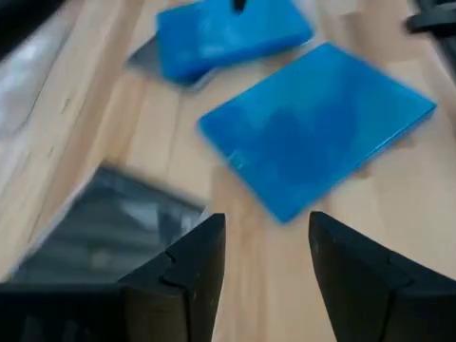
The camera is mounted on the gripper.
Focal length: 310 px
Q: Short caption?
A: Blue rectangular items on a wooden table
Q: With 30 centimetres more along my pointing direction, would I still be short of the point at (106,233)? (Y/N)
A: N
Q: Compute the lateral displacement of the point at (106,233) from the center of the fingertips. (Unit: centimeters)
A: 12.7 centimetres left
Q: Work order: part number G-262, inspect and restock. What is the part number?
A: G-262
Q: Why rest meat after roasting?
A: Resting lets the juices settle back into the meat so it stays moist when cut.
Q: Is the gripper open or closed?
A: The gripper is open, with a gap between its two black fingers.
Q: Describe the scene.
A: A blurry view looks down at a light wooden surface with flat blue rectangular items on it and a dark grey, shiny flat item to the left. Two black gripper fingers reach in from the bottom edge, and other dark shapes show at the top corners.
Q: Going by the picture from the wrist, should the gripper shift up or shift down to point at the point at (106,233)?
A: Down
